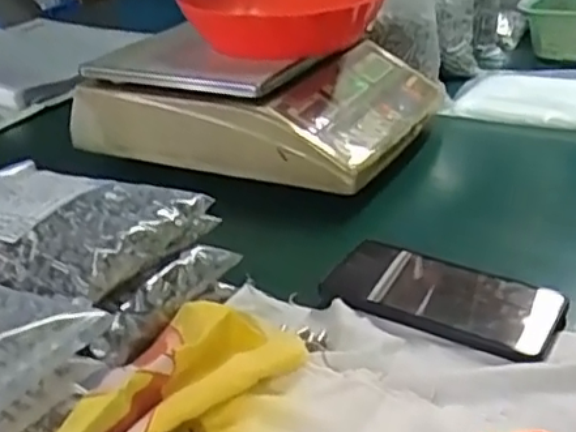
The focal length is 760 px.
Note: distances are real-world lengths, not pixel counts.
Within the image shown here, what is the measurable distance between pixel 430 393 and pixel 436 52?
60.9cm

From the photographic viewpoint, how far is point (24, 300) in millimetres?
397

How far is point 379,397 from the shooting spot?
0.444 m

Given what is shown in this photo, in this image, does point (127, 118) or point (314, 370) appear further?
point (127, 118)

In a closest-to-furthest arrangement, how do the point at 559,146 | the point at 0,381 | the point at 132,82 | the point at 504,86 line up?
the point at 0,381 → the point at 132,82 → the point at 559,146 → the point at 504,86

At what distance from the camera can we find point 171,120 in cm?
72.8

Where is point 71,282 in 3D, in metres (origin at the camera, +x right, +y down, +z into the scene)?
(-0.121, 0.038, 0.426)

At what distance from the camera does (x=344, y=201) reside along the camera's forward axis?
0.699 m

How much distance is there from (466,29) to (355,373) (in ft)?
2.255

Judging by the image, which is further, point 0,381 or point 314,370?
point 314,370

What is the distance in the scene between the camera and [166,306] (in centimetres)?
47.9

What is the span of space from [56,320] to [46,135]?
68.0 centimetres

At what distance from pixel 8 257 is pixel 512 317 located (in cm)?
32.2

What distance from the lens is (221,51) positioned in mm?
760

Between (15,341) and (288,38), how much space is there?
1.483 ft

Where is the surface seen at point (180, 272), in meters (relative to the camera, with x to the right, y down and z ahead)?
(-0.071, 0.037, 0.501)

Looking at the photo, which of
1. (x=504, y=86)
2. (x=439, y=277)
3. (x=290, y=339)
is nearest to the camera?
(x=290, y=339)

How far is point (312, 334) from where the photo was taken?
515 mm

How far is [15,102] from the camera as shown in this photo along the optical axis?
0.972m

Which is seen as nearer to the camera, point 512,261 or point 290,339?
point 290,339

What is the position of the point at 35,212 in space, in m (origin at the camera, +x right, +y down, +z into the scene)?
(-0.155, -0.002, 0.470)

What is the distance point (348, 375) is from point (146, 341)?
0.125m

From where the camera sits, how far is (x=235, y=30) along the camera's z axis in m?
0.731
